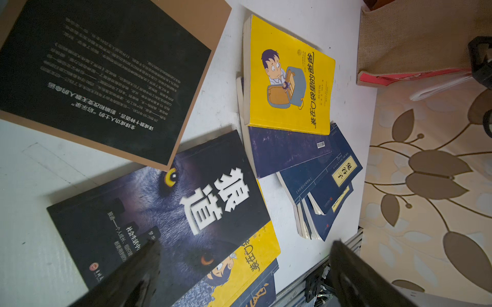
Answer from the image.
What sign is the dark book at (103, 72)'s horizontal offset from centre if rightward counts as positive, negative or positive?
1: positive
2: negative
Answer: 2: negative
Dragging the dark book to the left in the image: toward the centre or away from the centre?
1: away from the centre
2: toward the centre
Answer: 1: away from the centre
